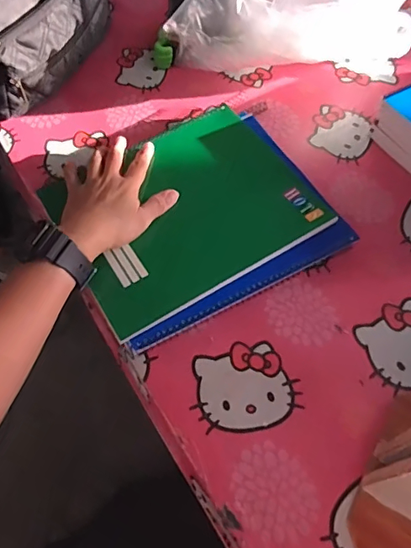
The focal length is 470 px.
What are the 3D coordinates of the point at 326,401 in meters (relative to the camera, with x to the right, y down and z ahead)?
(0.101, 0.105, 0.421)

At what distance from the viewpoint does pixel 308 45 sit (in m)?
0.54

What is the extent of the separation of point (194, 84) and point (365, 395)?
1.387ft

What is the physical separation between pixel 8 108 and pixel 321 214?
0.39 metres

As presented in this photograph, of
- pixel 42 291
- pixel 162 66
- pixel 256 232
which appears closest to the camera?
pixel 42 291

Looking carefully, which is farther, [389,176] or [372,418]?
[389,176]

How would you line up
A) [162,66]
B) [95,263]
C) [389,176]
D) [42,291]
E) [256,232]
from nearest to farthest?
[42,291], [95,263], [256,232], [389,176], [162,66]

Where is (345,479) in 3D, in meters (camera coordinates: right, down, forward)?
(0.107, 0.157, 0.394)

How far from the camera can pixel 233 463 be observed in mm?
395

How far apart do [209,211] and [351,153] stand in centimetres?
19.0

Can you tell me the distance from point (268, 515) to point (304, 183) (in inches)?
12.16

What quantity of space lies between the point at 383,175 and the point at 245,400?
302 mm

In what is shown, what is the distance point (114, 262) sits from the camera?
0.45m

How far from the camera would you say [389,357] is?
0.44 metres

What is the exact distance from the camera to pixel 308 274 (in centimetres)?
47.9

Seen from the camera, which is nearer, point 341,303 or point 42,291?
point 42,291

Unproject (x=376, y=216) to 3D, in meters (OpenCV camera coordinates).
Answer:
(0.180, -0.063, 0.512)

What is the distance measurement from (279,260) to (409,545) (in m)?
0.24

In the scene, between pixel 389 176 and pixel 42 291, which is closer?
pixel 42 291

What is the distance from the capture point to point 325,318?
45.8 centimetres

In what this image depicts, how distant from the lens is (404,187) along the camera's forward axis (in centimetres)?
53.3

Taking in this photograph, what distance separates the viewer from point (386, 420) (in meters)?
0.42

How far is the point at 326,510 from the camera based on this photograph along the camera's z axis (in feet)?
1.26
